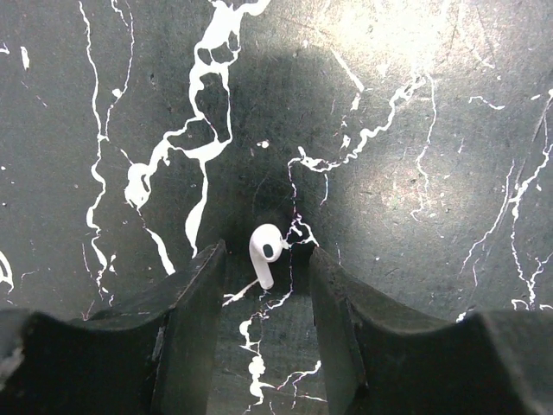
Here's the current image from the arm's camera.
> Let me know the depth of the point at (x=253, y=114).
5.2 in
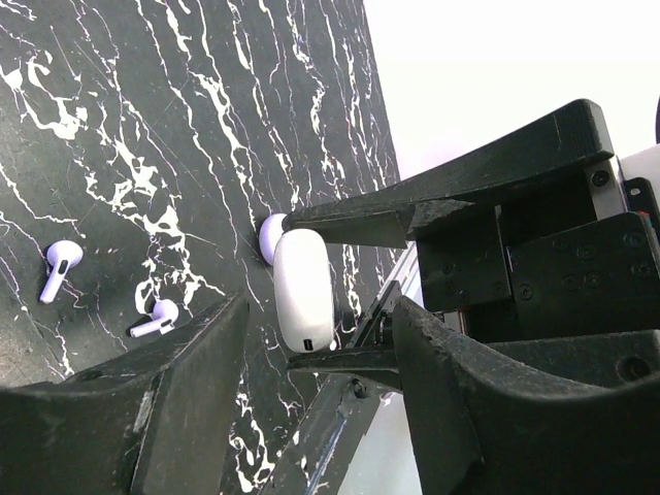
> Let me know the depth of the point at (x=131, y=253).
9.9 in
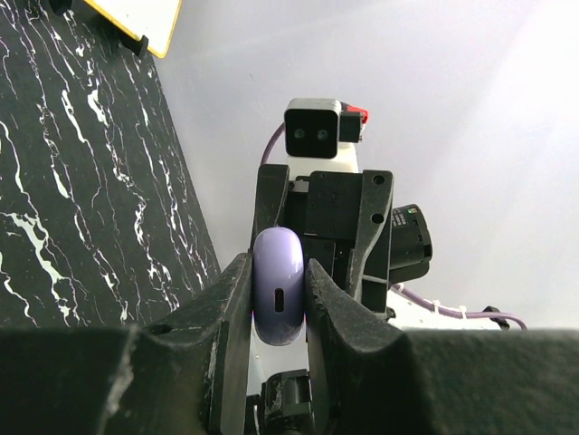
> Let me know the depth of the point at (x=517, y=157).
26.0 in
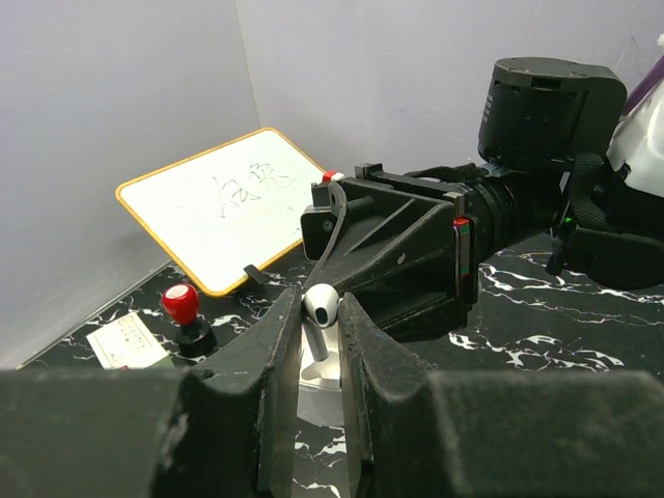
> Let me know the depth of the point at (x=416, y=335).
8.0 in
